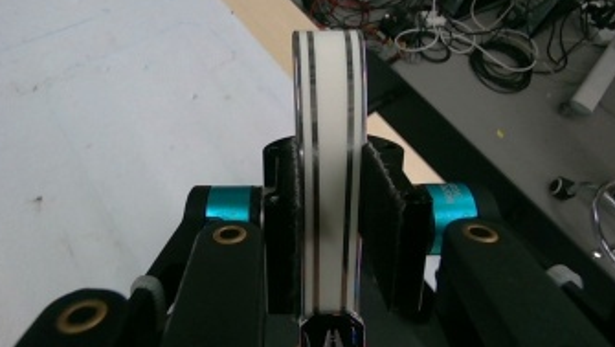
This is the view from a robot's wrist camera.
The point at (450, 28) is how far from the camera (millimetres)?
1433 mm.
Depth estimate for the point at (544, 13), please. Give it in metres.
1.417 m.
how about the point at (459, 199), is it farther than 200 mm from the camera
No.
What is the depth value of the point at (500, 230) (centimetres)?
7.3 cm.
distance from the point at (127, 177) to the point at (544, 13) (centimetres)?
157.9 cm.
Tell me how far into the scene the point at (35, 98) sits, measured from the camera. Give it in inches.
13.3 in.
